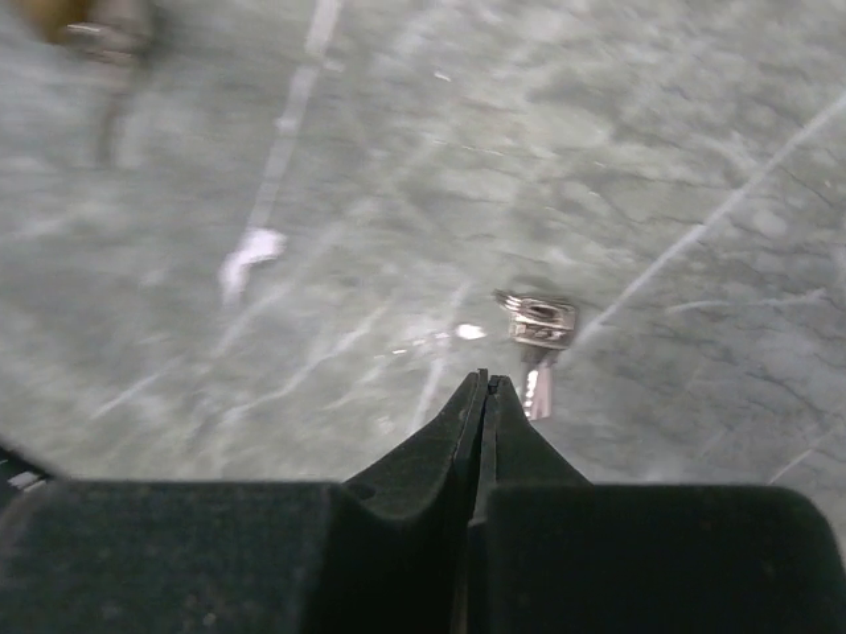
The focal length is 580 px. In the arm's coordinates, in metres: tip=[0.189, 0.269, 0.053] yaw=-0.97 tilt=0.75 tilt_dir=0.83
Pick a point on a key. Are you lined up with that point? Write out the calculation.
Key: pixel (543, 316)
Going straight down, the gripper lands at: (520, 352)
Error right in the picture ≈ 0.008 m
Error up in the picture ≈ 0.012 m
Picture right, in the arm's axes = (cos(yaw), sin(yaw)) = (cos(-0.97), sin(-0.97)) = (0.565, -0.825)
Picture up, in the arm's axes = (-sin(yaw), cos(yaw)) = (0.825, 0.565)
Move = error right × picture right + error up × picture up = 0.008 × (0.565, -0.825) + 0.012 × (0.825, 0.565) = (0.014, 0.000) m
New position = tip + move = (0.189, 0.269) + (0.014, 0.000) = (0.203, 0.269) m
Length of the move = √(0.014² + 0.000²) = 0.014 m
Lined up (within 0.02 m)? 0.014 < 0.02, so yes
